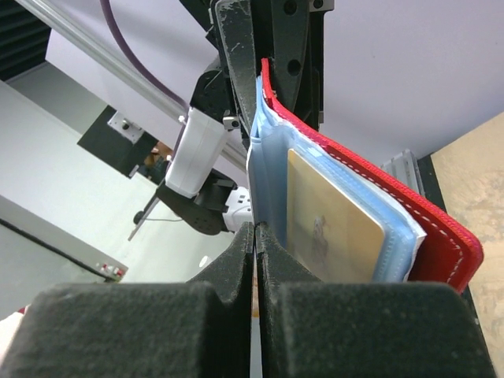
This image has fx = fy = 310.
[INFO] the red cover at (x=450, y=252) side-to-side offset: Right by 5.6 centimetres
